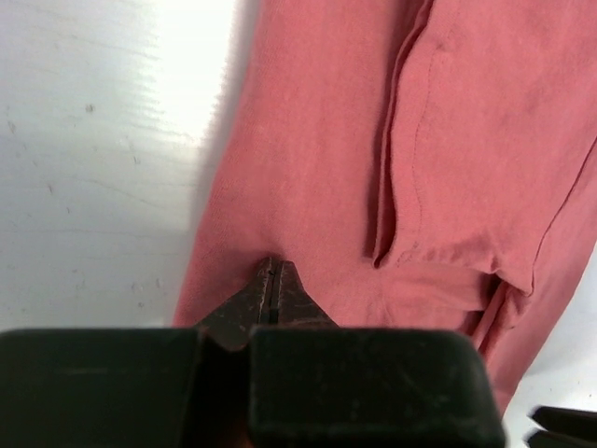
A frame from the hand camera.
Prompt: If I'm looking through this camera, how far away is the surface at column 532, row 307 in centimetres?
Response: 24.0 cm

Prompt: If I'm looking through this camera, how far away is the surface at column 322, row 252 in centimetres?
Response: 15.2 cm

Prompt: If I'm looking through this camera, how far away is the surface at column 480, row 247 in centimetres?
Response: 18.6 cm

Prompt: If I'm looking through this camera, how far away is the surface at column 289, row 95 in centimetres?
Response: 12.3 cm

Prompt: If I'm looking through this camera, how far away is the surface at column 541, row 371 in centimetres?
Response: 30.8 cm

